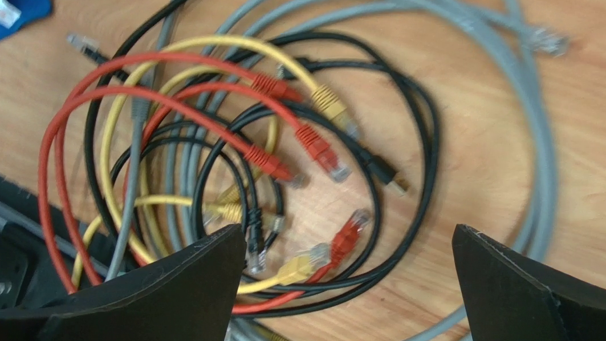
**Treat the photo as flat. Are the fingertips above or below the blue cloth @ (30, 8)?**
The fingertips appear below the blue cloth @ (30, 8) in the photo.

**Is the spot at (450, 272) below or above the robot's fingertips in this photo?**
The spot at (450, 272) appears below the robot's fingertips in the photo.

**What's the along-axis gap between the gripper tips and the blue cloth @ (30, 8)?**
0.255 meters more.

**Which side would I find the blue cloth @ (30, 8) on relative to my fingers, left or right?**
That's left.

